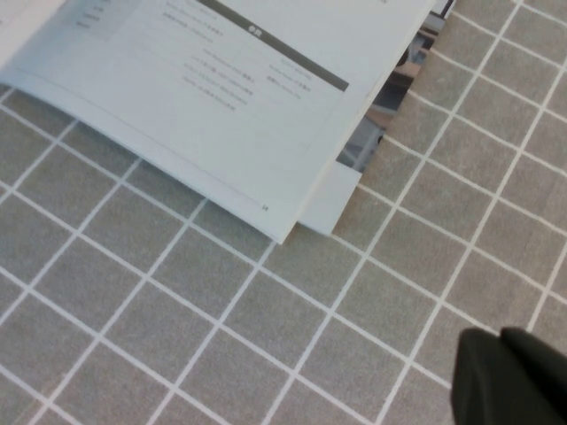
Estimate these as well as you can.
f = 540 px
Which is at a greater distance from the camera, the surface at [514, 50] or the surface at [187, 220]?
surface at [514, 50]

The surface at [500, 206] — depth? Report lengths in mm.
328

Tell me the distance between the surface at [412, 34] and the surface at [39, 19]. Report lengths in mm.
239

The surface at [39, 19] — depth? Report lengths in mm.
337

What's the distance from my viewpoint to the surface at [461, 235]? Report lengths in mm.
319

does the camera sit more than 300mm from the surface at [412, 34]
Write 1 for yes and 0 for no.
1

Please report the distance between the lens and the surface at [293, 69]. Report lengths in mm.
337

If I drew a straight line from the surface at [500, 206] to the surface at [293, 69], how long would it be? Report lengths in mm.
152

